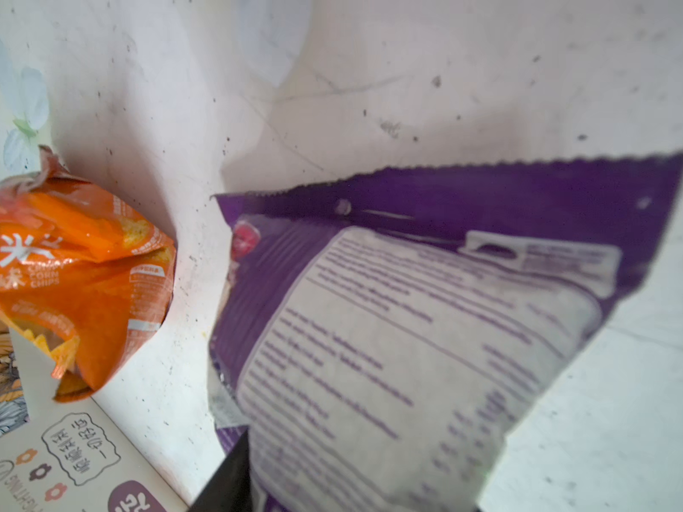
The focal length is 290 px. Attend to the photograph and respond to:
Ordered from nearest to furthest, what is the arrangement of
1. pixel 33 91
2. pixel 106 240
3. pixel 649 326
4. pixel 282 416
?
pixel 282 416, pixel 649 326, pixel 106 240, pixel 33 91

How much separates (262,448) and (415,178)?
0.082m

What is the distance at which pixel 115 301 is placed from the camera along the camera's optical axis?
0.420 feet

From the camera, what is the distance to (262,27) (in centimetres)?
10.6

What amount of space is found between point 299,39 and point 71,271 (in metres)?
0.142

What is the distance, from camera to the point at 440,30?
0.084 meters

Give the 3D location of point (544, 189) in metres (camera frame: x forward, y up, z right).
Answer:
(0.079, 0.016, 0.054)

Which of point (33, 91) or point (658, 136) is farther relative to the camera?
point (33, 91)

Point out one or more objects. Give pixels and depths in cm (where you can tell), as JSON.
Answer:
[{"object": "orange snack", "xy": [63, 284], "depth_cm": 13.1}, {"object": "purple snack", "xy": [418, 332]}]

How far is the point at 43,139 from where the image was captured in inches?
7.73

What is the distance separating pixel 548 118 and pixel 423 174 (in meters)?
0.033

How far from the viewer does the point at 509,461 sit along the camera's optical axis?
108 millimetres

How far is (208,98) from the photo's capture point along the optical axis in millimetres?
124

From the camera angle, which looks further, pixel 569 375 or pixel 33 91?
pixel 33 91

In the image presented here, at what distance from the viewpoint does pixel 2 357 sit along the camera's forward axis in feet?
1.455

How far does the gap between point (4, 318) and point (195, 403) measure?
0.119 meters

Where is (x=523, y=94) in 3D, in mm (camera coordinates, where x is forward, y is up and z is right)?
(79, 39, 47)

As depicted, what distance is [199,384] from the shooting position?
194 mm
